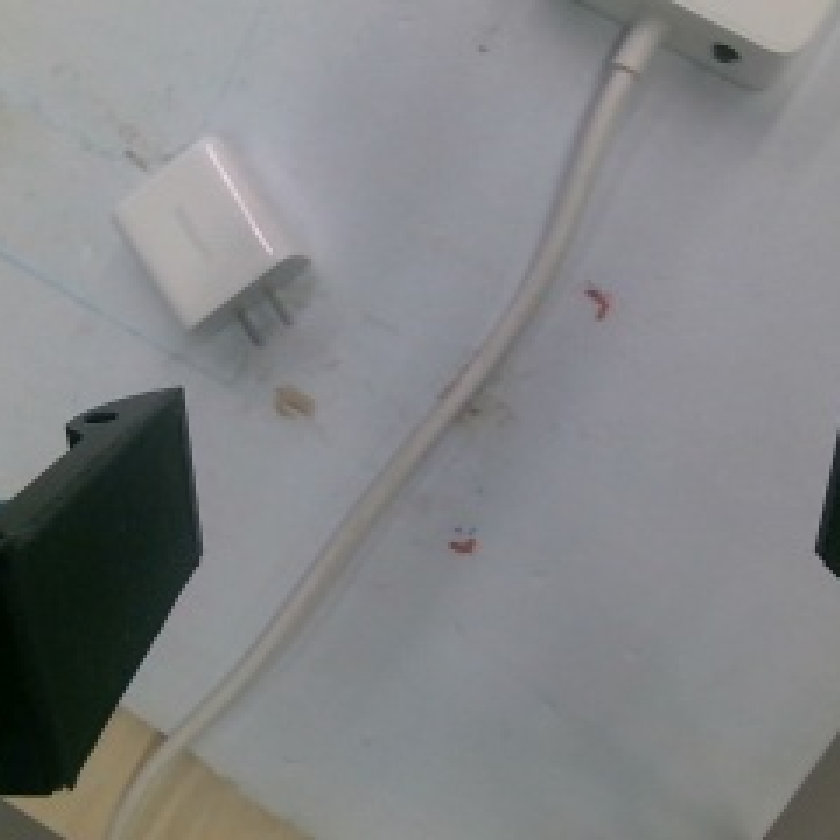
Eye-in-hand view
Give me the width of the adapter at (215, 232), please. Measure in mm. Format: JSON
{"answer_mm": 43}
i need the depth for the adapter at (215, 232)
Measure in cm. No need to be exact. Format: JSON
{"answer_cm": 24}
